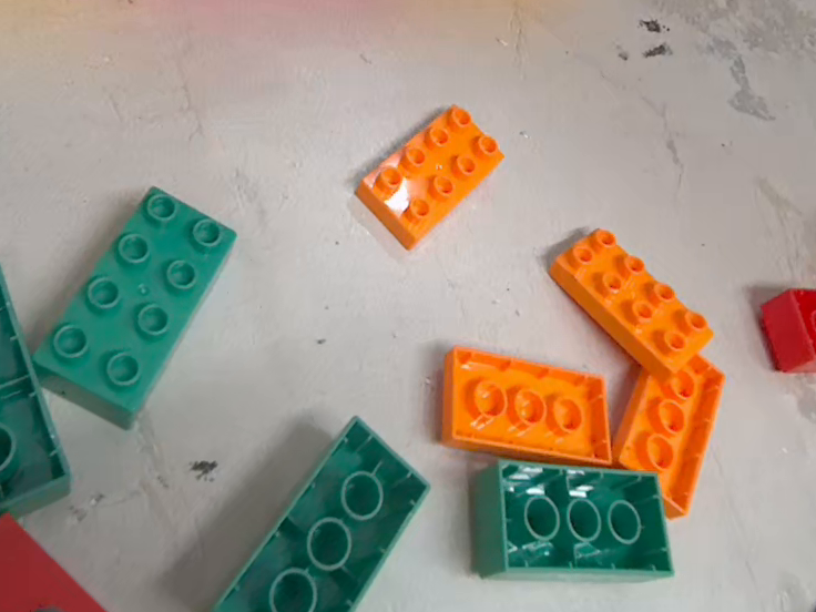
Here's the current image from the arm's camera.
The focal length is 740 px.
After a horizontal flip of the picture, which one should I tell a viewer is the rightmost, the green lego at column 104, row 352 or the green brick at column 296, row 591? The green lego.
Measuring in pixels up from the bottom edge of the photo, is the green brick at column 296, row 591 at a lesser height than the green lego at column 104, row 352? Yes.
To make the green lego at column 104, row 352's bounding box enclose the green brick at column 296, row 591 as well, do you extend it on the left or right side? Right.
